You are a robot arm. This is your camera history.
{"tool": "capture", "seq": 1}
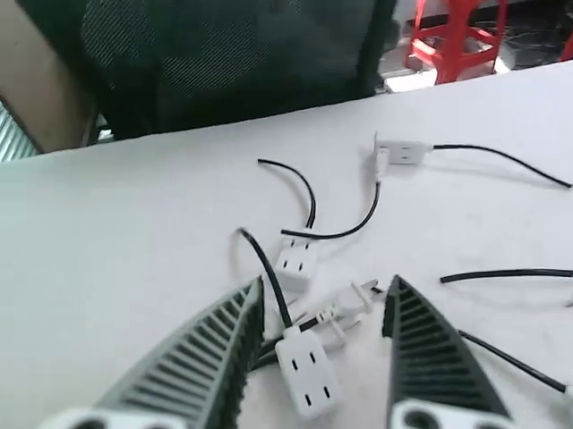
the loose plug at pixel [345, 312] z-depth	300 mm.
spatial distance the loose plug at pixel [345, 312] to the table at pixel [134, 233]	224 mm.
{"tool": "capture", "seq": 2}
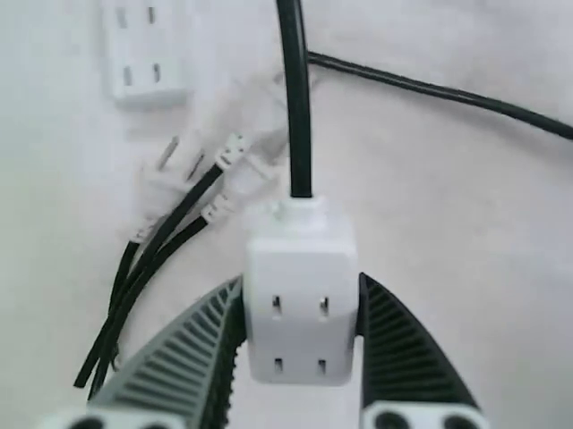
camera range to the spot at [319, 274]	106 mm.
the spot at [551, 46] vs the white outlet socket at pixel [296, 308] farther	The spot at [551, 46].
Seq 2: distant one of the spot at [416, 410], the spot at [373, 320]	The spot at [373, 320].
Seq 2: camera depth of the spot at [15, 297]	206 mm.
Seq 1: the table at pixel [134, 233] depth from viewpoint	398 mm.
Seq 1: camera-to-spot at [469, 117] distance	442 mm.
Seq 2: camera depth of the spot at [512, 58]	167 mm.
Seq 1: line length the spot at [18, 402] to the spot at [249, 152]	308 mm.
